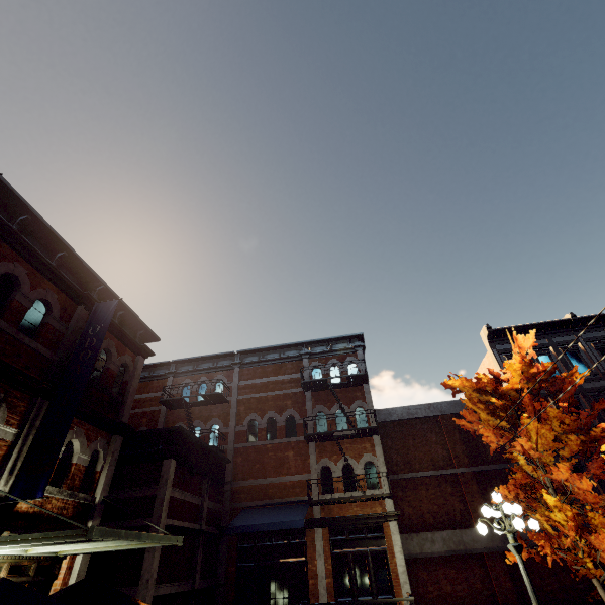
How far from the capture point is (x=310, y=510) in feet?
44.8

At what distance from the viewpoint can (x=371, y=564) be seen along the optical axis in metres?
12.3

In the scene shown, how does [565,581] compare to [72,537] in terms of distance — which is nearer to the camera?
[72,537]

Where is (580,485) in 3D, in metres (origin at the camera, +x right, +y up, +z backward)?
(6.60, -4.36, -7.63)

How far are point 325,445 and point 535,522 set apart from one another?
345 inches

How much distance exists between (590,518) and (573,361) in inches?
573

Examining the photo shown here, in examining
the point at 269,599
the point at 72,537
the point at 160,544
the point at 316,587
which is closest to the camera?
the point at 72,537

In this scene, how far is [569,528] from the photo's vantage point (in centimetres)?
748

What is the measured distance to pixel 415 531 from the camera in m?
14.5

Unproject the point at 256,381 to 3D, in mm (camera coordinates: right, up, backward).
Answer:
(-2573, -4410, -17862)

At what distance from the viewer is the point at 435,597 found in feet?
43.1

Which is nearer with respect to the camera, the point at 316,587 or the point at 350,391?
the point at 316,587

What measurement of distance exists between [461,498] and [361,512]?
5297mm

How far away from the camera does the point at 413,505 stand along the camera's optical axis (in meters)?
15.2

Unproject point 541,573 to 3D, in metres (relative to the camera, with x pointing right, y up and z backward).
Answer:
(9.73, -11.03, -13.04)

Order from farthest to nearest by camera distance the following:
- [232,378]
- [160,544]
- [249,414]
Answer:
[232,378]
[249,414]
[160,544]

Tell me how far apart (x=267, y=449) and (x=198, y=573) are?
17.0 ft

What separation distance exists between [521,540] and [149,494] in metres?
11.0

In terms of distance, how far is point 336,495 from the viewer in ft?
45.1

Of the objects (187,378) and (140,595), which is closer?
(140,595)

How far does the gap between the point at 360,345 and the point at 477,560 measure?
34.1 ft

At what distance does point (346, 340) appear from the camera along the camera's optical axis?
60.6ft

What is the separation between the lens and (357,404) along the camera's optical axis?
16.1m
